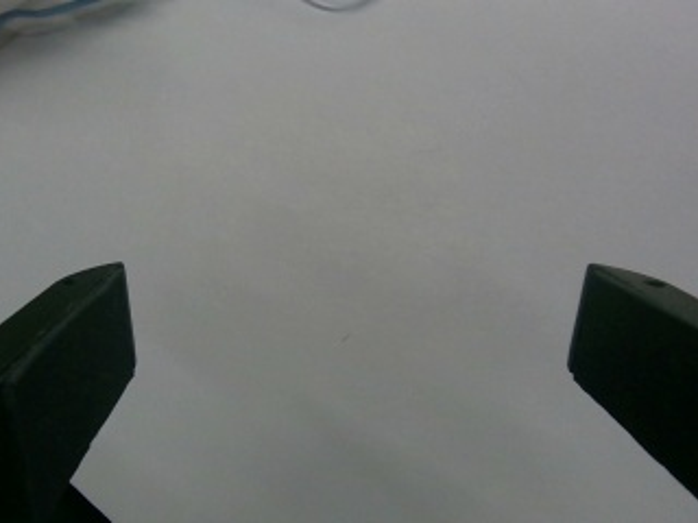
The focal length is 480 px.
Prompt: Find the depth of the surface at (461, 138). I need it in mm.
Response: 244 mm

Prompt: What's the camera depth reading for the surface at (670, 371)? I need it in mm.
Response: 80 mm

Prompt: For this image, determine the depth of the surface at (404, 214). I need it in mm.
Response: 219 mm

